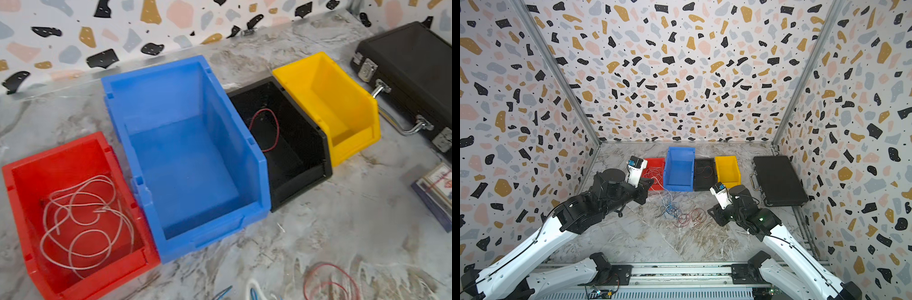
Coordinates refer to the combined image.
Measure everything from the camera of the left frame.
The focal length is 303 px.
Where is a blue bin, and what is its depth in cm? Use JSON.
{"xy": [195, 178], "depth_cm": 47.4}
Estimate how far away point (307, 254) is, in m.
0.432
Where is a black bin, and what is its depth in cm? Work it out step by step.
Location: (302, 183)
Opposite edges: (264, 79), (306, 191)
Apparent span = √((306 − 264)² + (191 − 79)²) = 120 px
Physical span ≈ 18.5 cm
Depth = focal length × physical span / apparent span = 303 × 18.5 / 120 = 46.7 cm
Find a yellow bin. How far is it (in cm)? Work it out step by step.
Location: (334, 99)
Opposite edges: (305, 57), (364, 148)
Apparent span = √((364 − 305)² + (148 − 57)²) = 108 px
Physical span ≈ 18.6 cm
Depth = focal length × physical span / apparent span = 303 × 18.6 / 108 = 52.2 cm
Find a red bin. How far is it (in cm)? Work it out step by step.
Location: (105, 290)
Opposite edges: (48, 150), (105, 294)
Apparent span = √((105 − 48)² + (294 − 150)²) = 155 px
Physical span ≈ 18.4 cm
Depth = focal length × physical span / apparent span = 303 × 18.4 / 155 = 36.0 cm
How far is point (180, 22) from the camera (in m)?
0.616
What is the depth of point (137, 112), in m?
0.465
